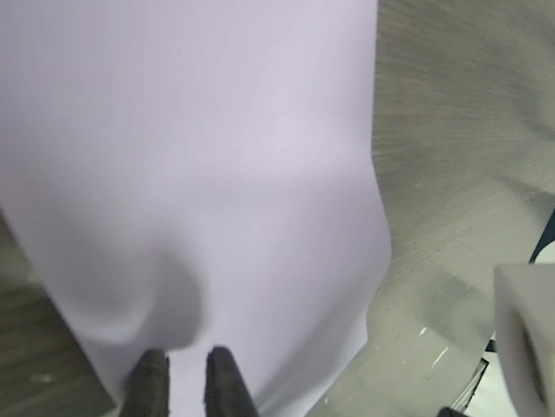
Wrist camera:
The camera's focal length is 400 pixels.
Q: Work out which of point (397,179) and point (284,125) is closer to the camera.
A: point (284,125)
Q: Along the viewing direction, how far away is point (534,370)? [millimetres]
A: approx. 99 millimetres
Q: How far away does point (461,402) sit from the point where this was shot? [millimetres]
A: approx. 701 millimetres
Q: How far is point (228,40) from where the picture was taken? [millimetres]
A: approx. 70 millimetres
